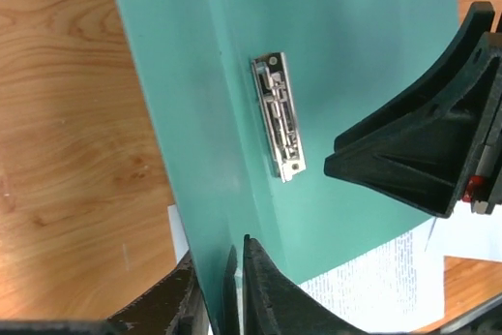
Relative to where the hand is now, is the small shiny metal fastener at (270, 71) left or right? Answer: right
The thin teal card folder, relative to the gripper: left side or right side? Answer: right
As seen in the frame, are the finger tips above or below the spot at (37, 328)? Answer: above
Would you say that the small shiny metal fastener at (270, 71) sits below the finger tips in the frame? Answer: no
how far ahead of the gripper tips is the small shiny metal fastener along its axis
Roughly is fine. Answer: 0.19 m
